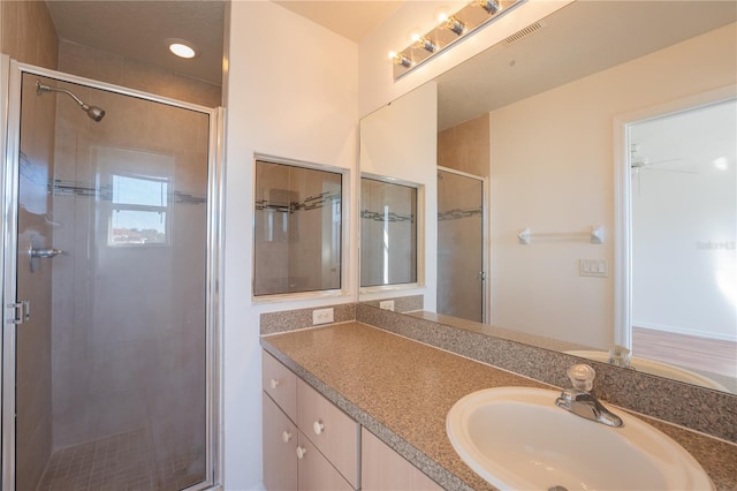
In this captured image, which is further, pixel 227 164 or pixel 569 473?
pixel 227 164

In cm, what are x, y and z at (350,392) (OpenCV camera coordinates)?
(-5, 44, 91)

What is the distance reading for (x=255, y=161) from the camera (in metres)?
1.56

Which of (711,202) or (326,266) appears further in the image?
(326,266)

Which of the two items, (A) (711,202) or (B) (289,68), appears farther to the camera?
(B) (289,68)

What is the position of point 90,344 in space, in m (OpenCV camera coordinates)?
(-1.64, 0.58, 1.80)

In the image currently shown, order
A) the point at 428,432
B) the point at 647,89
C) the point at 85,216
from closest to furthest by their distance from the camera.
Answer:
the point at 428,432
the point at 647,89
the point at 85,216

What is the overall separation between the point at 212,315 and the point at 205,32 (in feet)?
5.28

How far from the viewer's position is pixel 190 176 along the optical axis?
66.6 inches

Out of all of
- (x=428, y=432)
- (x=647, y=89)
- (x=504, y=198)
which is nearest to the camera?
(x=428, y=432)

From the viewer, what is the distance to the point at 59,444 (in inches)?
67.2

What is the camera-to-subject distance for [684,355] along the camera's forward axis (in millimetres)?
800

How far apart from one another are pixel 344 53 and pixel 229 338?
1708mm

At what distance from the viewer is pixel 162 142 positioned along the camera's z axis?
1.69 m

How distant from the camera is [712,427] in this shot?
70 cm

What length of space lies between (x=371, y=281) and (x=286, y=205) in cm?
66

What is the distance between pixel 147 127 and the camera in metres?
1.65

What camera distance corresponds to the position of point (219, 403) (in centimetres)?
146

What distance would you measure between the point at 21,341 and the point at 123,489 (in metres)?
0.89

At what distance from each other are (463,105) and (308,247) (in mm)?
1110

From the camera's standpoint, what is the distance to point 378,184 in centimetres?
178

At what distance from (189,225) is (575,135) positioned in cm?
186

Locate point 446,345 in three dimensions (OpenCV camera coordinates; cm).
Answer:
(33, 42, 129)
